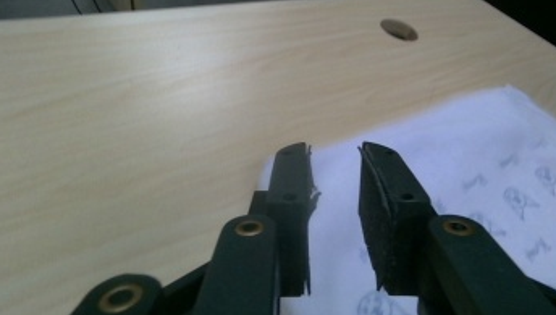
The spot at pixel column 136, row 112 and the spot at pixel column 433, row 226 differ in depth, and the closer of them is the spot at pixel column 433, row 226.
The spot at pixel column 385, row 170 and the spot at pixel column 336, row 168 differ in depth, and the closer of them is the spot at pixel column 385, row 170.
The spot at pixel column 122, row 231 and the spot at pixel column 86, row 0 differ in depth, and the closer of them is the spot at pixel column 122, row 231.
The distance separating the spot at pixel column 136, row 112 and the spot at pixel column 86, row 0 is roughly 146 centimetres.
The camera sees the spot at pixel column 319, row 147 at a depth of 26 centimetres.
